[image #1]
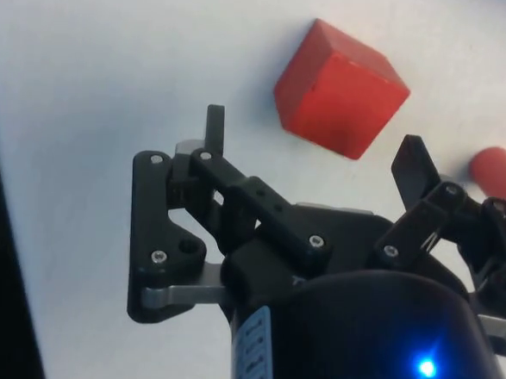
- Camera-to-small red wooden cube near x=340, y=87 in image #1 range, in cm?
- The z-distance from the camera to the small red wooden cube near x=340, y=87 in image #1 is 26.7 centimeters.
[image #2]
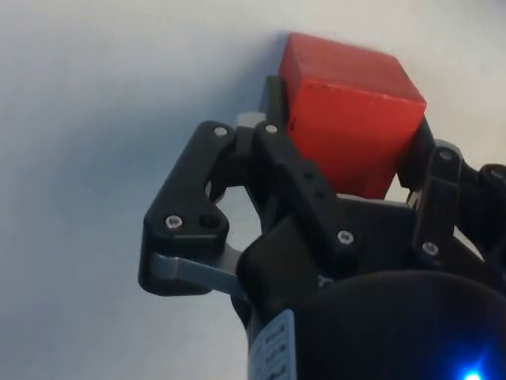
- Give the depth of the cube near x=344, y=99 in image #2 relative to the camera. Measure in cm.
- The cube near x=344, y=99 in image #2 is at a depth of 21.8 centimeters.
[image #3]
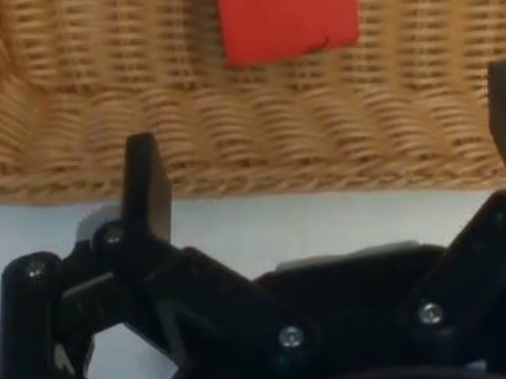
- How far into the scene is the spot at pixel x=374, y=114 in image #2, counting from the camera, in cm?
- The distance between the lens and the spot at pixel x=374, y=114 in image #2 is 22.2 centimeters.
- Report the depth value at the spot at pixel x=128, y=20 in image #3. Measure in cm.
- The depth of the spot at pixel x=128, y=20 in image #3 is 39.9 centimeters.
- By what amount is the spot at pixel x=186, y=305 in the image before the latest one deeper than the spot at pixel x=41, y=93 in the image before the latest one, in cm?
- The front-to-back separation from the spot at pixel x=41, y=93 in the image before the latest one back to the spot at pixel x=186, y=305 in the image before the latest one is 8.1 centimeters.
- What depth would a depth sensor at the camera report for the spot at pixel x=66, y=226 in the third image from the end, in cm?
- The distance between the camera and the spot at pixel x=66, y=226 in the third image from the end comes out to 37.0 centimeters.
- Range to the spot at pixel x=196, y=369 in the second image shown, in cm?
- From the lens, the spot at pixel x=196, y=369 in the second image shown is about 37.9 centimeters away.
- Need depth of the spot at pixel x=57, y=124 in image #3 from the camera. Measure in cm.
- The camera is separated from the spot at pixel x=57, y=124 in image #3 by 39.3 centimeters.
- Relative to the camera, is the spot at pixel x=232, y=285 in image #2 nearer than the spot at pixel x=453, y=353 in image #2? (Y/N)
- N.
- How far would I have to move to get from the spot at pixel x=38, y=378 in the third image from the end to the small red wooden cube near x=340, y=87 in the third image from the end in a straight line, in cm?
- From the spot at pixel x=38, y=378 in the third image from the end to the small red wooden cube near x=340, y=87 in the third image from the end it is 38.1 centimeters.
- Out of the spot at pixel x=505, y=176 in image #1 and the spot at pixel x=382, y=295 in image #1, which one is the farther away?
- Of the spot at pixel x=505, y=176 in image #1 and the spot at pixel x=382, y=295 in image #1, the one farther from the camera is the spot at pixel x=505, y=176 in image #1.
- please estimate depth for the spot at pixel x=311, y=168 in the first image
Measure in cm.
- The spot at pixel x=311, y=168 in the first image sits 35.6 centimeters from the camera.
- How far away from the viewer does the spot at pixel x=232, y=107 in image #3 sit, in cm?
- The estimated depth of the spot at pixel x=232, y=107 in image #3 from the camera is 40.3 centimeters.
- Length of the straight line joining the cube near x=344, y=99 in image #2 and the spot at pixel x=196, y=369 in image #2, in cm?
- Between the cube near x=344, y=99 in image #2 and the spot at pixel x=196, y=369 in image #2, the distance is 22.9 centimeters.
